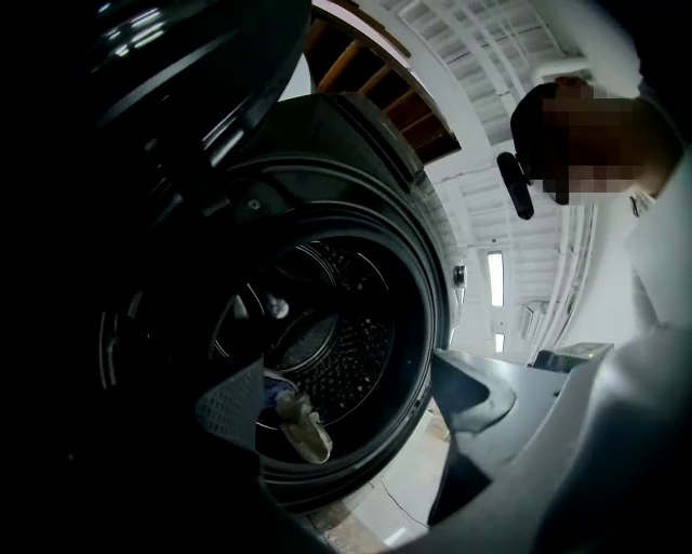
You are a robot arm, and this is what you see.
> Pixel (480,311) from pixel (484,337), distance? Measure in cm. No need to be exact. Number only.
121
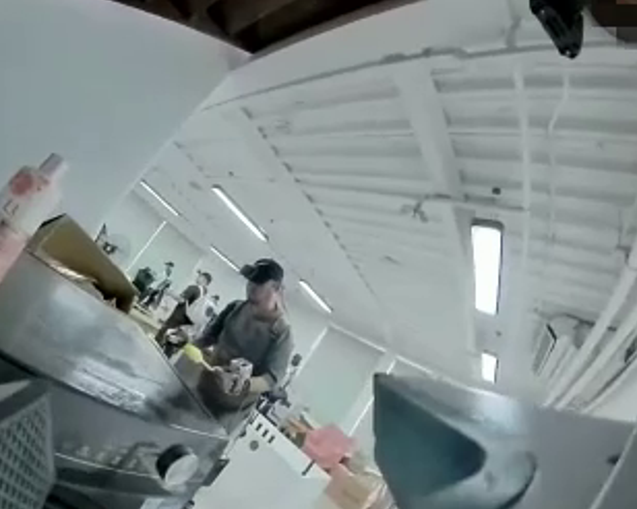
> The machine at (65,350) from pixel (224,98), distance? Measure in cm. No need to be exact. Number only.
225
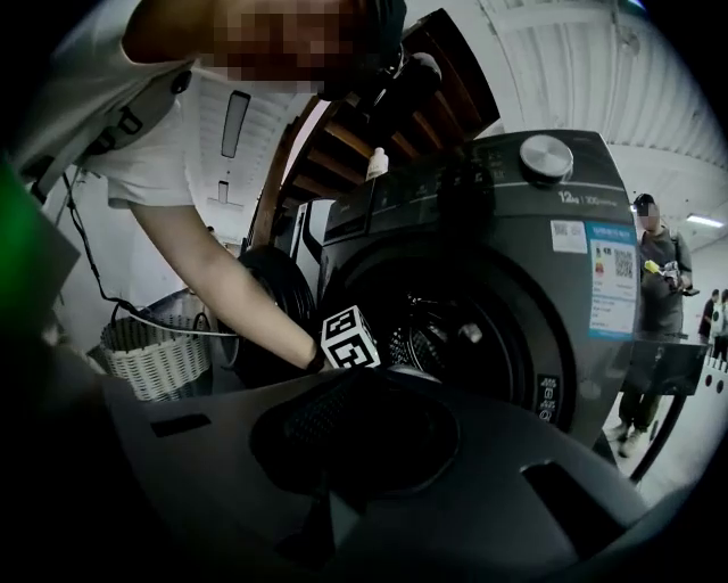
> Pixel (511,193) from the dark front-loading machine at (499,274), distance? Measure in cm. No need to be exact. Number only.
10
